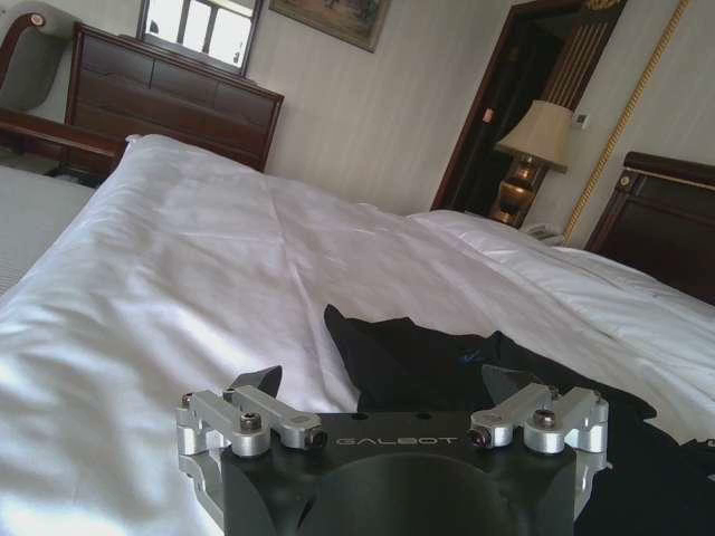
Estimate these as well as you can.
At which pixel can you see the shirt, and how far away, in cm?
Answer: x=413, y=352, 57 cm
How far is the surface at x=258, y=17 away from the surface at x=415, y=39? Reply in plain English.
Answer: Somewhere around 116 cm.
